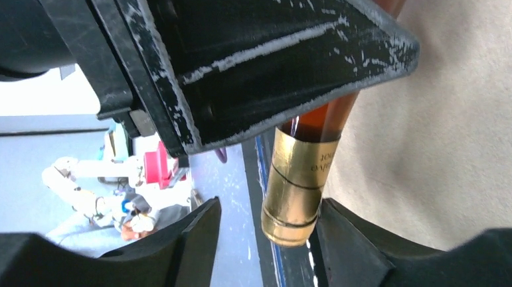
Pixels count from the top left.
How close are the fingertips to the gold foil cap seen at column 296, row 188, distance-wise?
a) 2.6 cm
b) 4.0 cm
a) 2.6 cm
